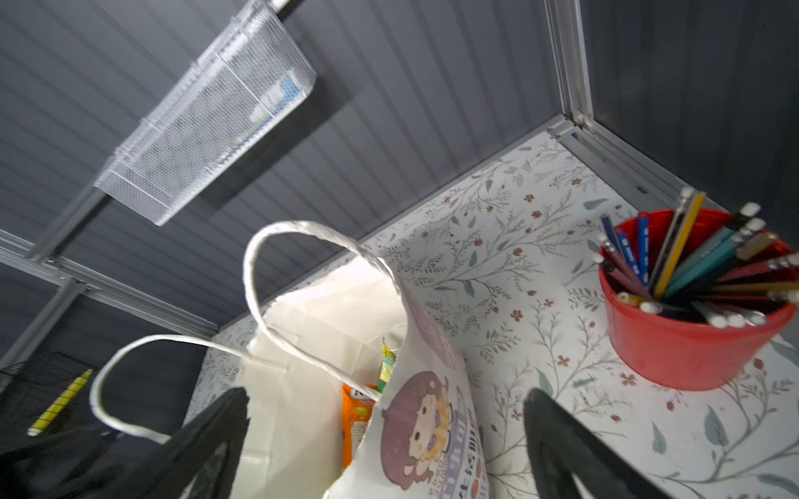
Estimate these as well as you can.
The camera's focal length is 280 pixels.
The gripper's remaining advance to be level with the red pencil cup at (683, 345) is 0.098m.
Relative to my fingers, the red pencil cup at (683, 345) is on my right.
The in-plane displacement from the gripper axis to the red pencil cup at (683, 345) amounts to 0.236m to the right and 0.078m down.
